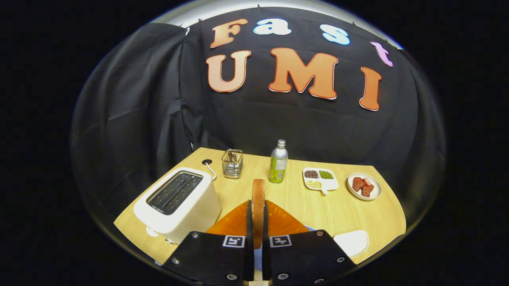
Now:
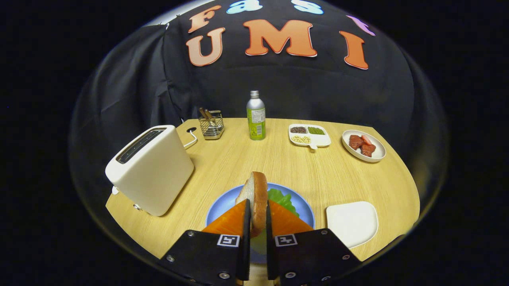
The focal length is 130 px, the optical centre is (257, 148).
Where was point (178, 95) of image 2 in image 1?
[190, 117]
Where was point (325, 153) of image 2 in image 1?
[333, 195]
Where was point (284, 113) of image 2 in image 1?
[296, 152]
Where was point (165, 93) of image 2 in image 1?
[177, 112]
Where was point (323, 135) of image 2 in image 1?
[331, 179]
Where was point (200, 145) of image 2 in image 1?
[221, 182]
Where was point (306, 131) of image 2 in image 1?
[318, 175]
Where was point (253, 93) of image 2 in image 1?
[281, 143]
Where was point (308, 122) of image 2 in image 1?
[319, 166]
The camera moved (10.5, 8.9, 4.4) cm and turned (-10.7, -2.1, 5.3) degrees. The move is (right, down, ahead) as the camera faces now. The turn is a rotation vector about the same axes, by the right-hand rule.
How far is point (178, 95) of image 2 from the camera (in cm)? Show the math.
In image 1: (190, 117)
Lens distortion: too large to triangulate
Depth by eye ≈ 81.3 cm
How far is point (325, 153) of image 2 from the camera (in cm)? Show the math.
In image 1: (333, 195)
Lens distortion: too large to triangulate
Depth by eye ≈ 40.1 cm
